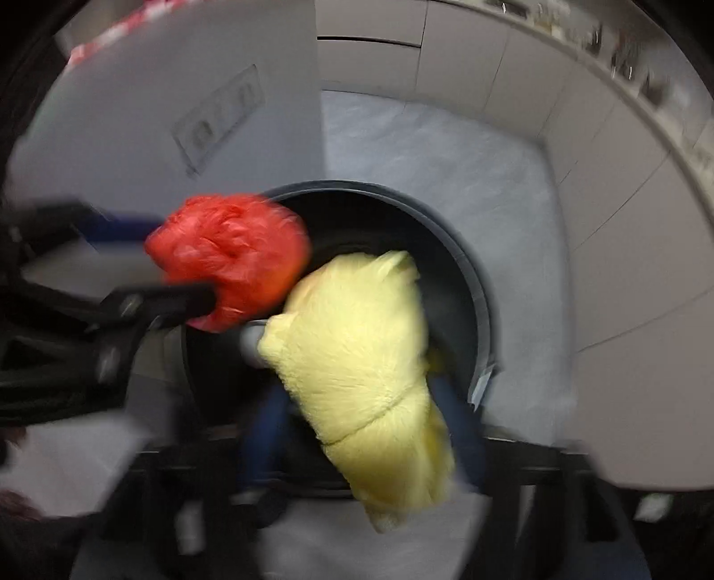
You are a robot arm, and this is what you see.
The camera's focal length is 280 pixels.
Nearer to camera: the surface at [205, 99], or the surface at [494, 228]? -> The surface at [205, 99]
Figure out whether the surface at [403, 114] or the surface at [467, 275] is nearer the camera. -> The surface at [467, 275]
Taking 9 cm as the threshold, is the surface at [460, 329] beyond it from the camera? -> Yes
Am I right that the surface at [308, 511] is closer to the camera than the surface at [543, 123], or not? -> Yes
